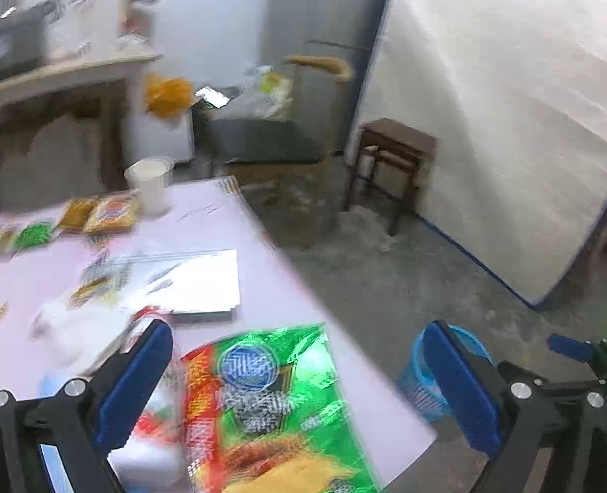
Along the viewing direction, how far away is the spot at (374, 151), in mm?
It's about 1292 millimetres away.
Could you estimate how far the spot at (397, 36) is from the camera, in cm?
That's 136.1 centimetres.
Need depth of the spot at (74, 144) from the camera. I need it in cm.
Close to 99.2 centimetres.
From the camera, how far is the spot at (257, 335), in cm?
I'd say 33.2 centimetres.
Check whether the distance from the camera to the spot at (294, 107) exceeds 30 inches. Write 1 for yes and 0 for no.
1
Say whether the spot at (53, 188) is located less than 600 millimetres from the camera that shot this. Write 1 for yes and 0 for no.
0
